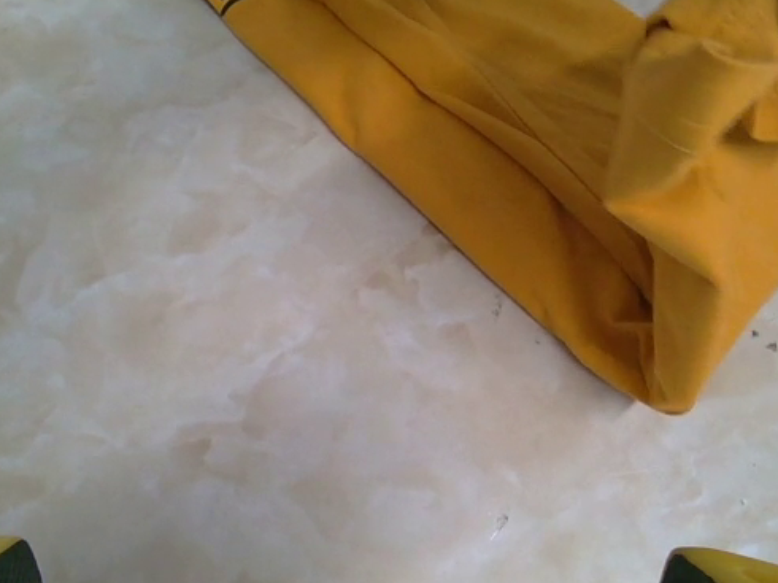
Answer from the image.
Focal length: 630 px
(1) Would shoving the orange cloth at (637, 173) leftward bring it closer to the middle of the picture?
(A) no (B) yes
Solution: B
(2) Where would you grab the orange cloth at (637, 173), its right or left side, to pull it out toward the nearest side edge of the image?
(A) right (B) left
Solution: A
